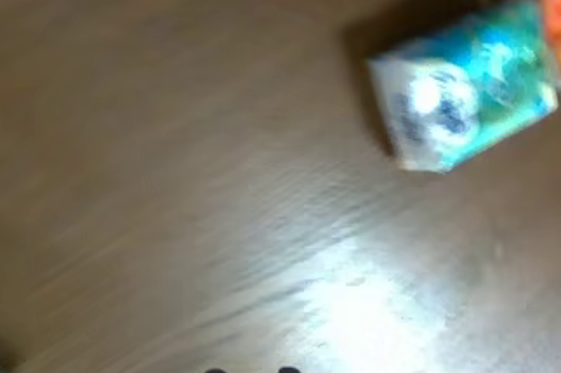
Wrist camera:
how far away is the teal packet at pixel (466, 89) from the camera in this shot
Report lengths in cm. A rough figure will do.
Roughly 24 centimetres from the viewpoint.
To grasp the teal packet at pixel (466, 89), what opening width is needed, in cm? A rough figure will do.
5 centimetres
